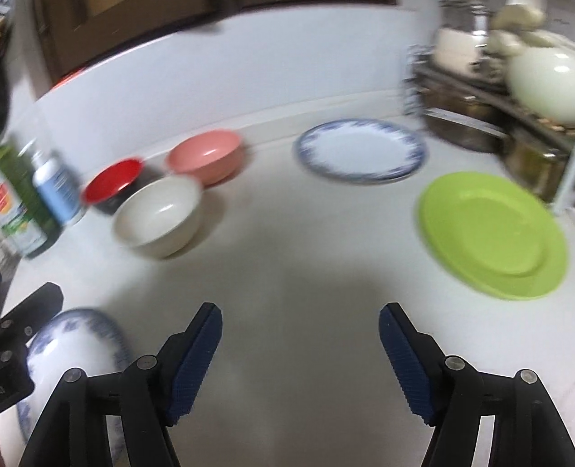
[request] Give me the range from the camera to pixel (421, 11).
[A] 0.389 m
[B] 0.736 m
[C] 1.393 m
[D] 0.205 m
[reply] A
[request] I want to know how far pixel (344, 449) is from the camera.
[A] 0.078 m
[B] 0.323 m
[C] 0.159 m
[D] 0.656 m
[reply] C
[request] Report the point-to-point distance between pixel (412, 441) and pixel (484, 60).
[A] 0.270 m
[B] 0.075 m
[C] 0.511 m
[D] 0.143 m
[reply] C
